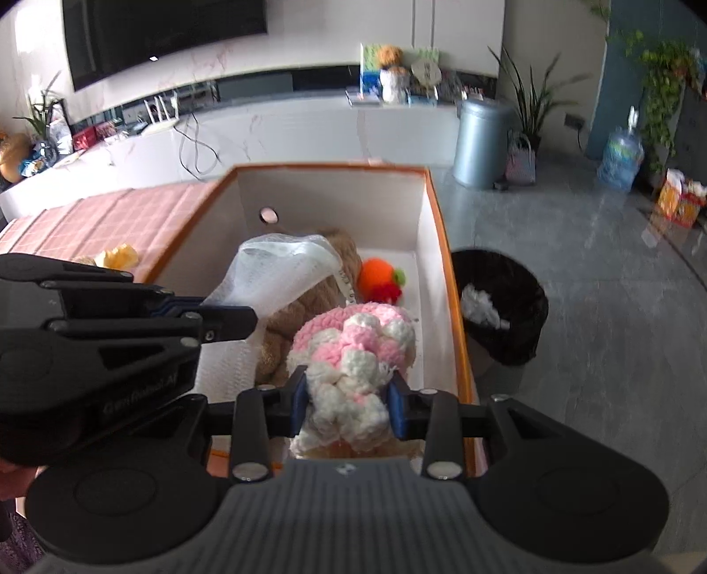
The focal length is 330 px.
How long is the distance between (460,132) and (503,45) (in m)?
0.688

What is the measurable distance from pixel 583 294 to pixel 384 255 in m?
0.914

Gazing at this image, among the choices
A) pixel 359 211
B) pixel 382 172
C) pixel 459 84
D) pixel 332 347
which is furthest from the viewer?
pixel 459 84

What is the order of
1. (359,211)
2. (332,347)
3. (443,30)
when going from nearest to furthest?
1. (332,347)
2. (359,211)
3. (443,30)

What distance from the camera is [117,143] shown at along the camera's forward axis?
50.18 inches

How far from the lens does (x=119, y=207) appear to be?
20.92 inches

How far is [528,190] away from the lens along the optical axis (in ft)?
4.564

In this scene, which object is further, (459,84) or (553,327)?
(459,84)

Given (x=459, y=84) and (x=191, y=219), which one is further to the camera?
(x=459, y=84)

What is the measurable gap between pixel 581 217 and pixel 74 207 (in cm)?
189.6

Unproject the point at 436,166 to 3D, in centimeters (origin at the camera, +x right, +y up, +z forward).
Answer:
(43.6, 65.8, 152.7)

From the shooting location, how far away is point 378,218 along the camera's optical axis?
0.366 meters

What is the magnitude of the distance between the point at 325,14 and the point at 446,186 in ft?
3.423

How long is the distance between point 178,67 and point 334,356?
189.2cm

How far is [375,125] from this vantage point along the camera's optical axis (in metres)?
1.373

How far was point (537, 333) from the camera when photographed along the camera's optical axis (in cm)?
60.6

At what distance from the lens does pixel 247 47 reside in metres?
1.240

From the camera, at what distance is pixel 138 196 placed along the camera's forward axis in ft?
1.820

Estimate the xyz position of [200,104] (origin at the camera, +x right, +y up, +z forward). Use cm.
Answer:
(-78.3, 102.0, 140.6)

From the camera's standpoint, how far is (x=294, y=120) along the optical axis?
4.376 ft

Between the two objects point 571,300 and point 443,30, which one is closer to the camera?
point 571,300

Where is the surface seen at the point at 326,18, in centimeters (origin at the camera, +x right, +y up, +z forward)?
(-10.9, 134.2, 116.3)

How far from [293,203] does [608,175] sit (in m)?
2.216
